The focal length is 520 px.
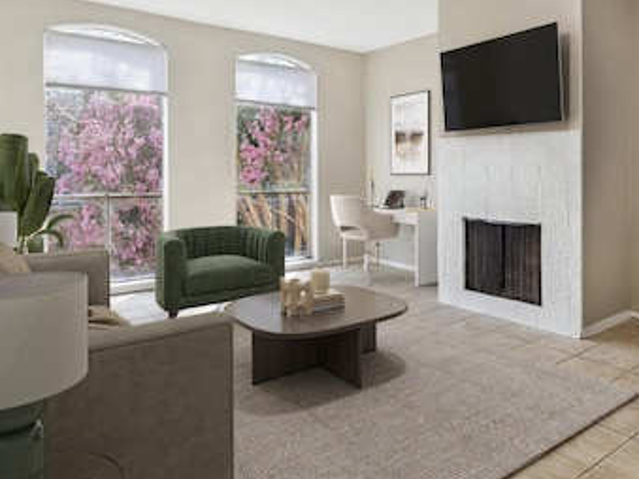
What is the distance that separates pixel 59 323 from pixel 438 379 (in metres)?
2.20

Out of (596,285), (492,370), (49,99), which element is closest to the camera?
(492,370)

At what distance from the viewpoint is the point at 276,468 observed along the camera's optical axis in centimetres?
224

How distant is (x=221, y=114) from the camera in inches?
229

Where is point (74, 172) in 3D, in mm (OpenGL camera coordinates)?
(-2250, 671, -5411)

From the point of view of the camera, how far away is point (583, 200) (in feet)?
11.0

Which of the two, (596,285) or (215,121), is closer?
(596,285)

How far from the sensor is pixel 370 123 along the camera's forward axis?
6.78 meters

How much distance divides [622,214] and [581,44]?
138cm

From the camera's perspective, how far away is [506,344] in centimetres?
347

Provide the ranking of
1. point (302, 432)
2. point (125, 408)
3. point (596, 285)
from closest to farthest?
1. point (125, 408)
2. point (302, 432)
3. point (596, 285)

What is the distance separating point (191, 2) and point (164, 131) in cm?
132

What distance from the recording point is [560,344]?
3404mm

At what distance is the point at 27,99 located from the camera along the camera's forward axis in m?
5.02

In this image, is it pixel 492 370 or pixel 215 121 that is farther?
pixel 215 121

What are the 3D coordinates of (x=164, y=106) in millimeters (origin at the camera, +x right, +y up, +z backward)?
(-1524, 1388, -5586)

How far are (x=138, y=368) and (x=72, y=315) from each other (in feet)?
1.46

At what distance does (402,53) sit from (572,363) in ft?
14.3

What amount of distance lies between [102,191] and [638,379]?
492 centimetres

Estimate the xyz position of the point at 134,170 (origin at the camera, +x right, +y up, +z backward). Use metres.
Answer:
(-1.78, 0.72, -5.59)

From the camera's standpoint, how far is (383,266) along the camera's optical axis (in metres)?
6.55

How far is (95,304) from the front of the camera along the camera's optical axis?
11.6 ft

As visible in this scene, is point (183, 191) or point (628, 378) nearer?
point (628, 378)
